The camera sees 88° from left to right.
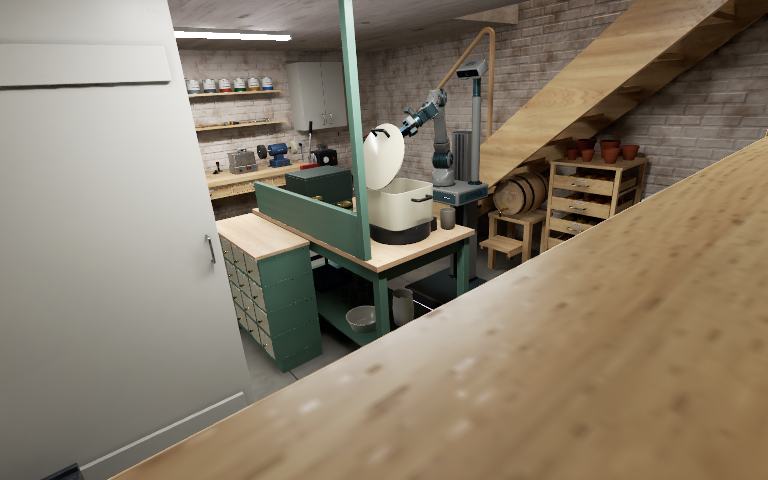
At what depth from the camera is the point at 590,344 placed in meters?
0.11

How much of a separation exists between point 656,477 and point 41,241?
1657 mm

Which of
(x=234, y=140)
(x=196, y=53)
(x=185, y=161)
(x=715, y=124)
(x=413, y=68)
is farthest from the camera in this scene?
(x=413, y=68)

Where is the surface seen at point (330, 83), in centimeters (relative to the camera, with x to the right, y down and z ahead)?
(-60.4, -176.8, 447.2)

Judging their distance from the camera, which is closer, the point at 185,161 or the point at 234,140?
the point at 185,161

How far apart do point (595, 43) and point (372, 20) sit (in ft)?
4.90

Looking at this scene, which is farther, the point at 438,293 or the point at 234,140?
the point at 234,140

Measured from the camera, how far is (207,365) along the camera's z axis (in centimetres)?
170.8

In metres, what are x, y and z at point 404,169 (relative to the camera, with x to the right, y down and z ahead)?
(0.267, -0.919, 5.158)

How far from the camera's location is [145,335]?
1.53 metres

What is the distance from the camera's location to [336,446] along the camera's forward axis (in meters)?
0.09

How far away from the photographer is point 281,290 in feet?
7.43

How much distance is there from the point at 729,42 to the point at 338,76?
3425 mm

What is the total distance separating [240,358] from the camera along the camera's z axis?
1794mm

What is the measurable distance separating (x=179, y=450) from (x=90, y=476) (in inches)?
78.02

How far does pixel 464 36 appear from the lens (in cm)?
393.9

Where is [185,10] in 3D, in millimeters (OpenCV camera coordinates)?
(-1102, -1274, 2196)

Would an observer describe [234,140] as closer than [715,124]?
No

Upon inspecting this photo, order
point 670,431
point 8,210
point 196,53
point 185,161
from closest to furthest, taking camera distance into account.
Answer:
1. point 670,431
2. point 8,210
3. point 185,161
4. point 196,53

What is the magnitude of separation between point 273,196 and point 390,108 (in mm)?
2992

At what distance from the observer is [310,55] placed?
4.54 metres

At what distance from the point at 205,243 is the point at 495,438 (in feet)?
5.46

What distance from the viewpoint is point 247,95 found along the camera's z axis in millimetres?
4206
